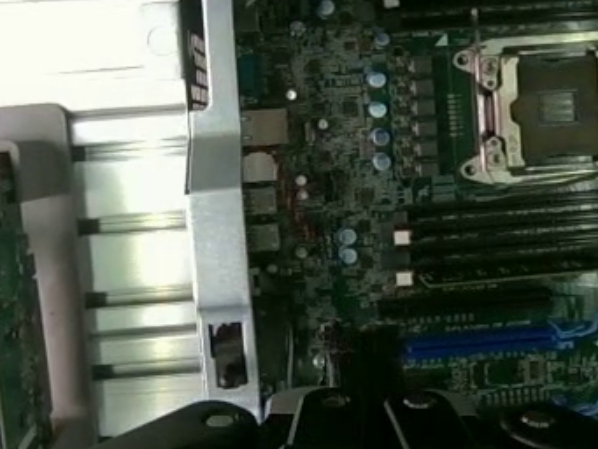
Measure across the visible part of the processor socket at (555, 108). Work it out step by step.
Actual size ≈ 7.4 cm
Edge pixels: (551, 33), (560, 178)
Size in the image = √((560 − 551)² + (178 − 33)²) = 145 px
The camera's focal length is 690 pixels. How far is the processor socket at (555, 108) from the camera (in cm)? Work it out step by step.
Depth = focal length × actual size / size in the image = 690 × 7.4 / 145 = 35.2 cm
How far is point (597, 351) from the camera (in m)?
0.358
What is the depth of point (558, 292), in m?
0.357
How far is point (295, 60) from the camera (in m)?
0.350
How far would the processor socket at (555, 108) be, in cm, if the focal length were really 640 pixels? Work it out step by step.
Depth = focal length × actual size / size in the image = 640 × 7.4 / 145 = 32.7 cm
